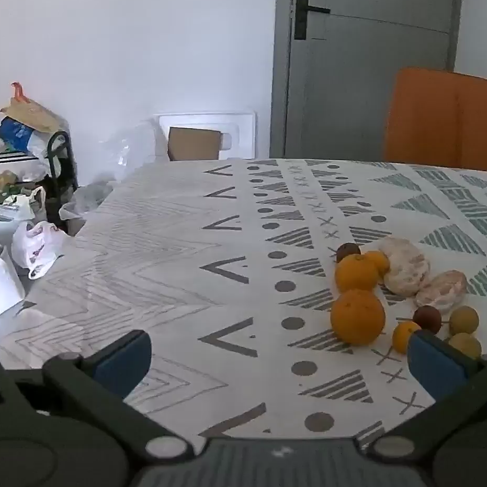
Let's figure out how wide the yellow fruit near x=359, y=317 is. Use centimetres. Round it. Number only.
4
